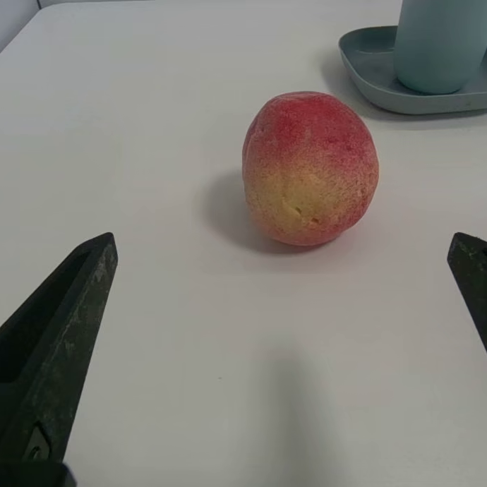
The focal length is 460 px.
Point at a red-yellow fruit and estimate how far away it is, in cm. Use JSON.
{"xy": [310, 156], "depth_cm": 20.7}
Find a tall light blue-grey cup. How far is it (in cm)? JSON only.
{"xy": [445, 29], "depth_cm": 31.6}
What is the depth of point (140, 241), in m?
0.256
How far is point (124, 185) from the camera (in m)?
0.293
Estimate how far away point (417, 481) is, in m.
0.163
